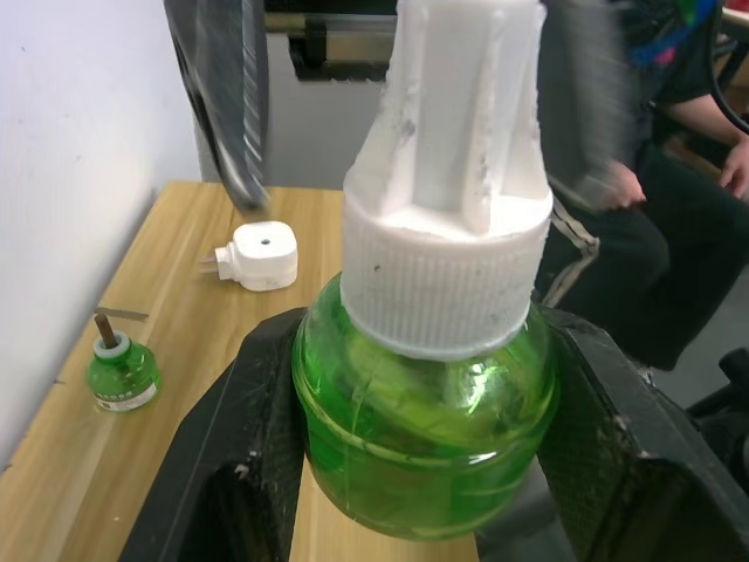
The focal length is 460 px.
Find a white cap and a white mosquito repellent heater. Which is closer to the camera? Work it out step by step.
White cap: pixel (447, 235), depth ≈ 5.3 cm
White mosquito repellent heater: pixel (262, 255), depth ≈ 37.1 cm
Comparison: 5.3 < 37.1
Answer: white cap
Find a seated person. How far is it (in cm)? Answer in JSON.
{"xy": [684, 177], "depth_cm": 90.2}
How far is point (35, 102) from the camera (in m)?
0.333
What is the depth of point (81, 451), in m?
0.296
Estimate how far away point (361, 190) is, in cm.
5.7
